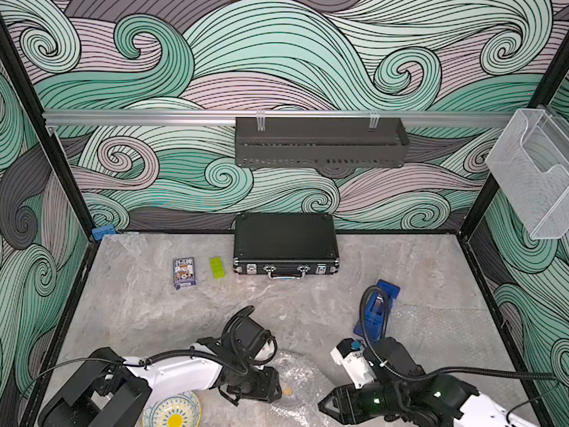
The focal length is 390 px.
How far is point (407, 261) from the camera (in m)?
1.172
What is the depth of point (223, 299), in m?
1.080
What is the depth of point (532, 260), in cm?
98.7
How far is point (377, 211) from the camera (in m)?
1.235
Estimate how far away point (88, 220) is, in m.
1.223
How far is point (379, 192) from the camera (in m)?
1.179
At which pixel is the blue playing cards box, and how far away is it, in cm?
(183, 268), 112.5 cm
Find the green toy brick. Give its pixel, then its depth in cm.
(217, 265), 113.8 cm
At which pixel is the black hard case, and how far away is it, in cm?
(272, 243), 114.6 cm
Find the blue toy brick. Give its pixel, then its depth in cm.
(99, 233), 124.6 cm
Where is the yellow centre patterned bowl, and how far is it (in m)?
(173, 422), 0.857 m
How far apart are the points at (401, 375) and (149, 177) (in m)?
0.866
